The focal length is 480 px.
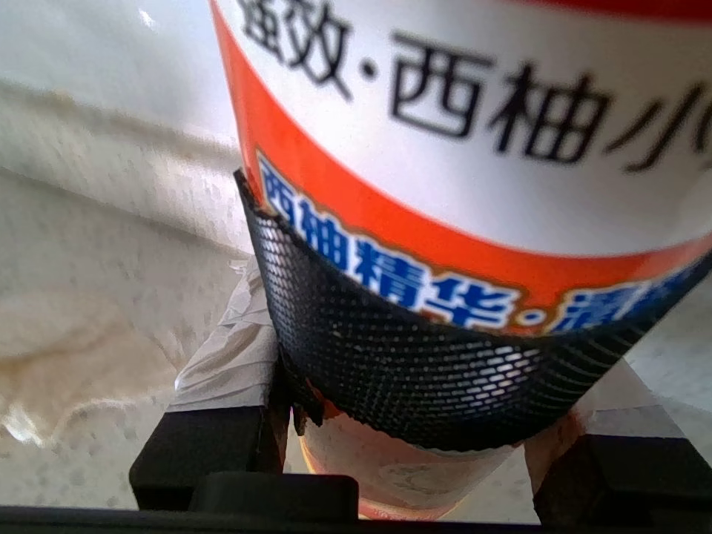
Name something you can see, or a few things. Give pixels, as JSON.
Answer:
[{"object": "detergent bottle", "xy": [509, 148]}]

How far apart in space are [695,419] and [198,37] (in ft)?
0.678

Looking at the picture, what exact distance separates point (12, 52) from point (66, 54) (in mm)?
26

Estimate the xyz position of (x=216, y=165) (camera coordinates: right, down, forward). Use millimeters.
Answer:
(-49, -36, 169)

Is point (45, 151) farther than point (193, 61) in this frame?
Yes

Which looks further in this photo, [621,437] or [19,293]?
[19,293]

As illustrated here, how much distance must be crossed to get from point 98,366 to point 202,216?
0.065m

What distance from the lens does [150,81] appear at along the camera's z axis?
0.163 meters

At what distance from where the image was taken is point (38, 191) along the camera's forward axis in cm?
21.1

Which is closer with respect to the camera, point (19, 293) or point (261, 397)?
point (261, 397)

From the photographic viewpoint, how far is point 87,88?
176 mm

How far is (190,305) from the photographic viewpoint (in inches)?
7.10

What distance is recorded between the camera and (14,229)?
0.198 metres

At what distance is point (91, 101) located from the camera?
0.589 ft

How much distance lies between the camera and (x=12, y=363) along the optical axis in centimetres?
14.1

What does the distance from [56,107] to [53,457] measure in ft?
0.413

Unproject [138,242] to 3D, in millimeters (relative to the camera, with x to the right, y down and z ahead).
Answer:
(-90, -10, 197)

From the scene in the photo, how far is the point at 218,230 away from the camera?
0.190m
